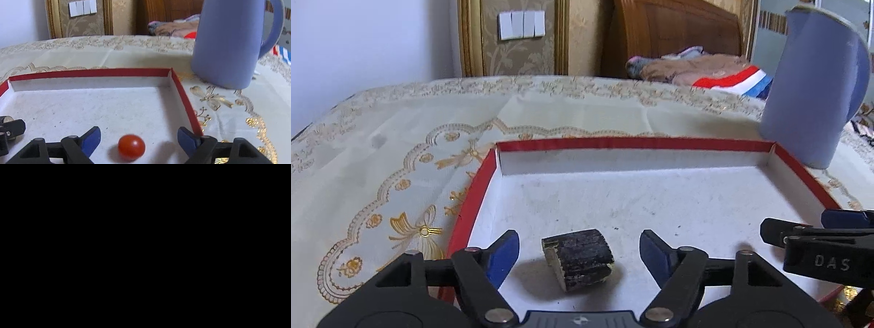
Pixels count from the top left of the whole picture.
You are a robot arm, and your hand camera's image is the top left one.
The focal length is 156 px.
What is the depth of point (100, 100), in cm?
22.8
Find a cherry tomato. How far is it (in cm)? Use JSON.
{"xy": [131, 147], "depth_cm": 12.7}
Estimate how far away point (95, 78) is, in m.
0.245
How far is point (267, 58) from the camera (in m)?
0.429
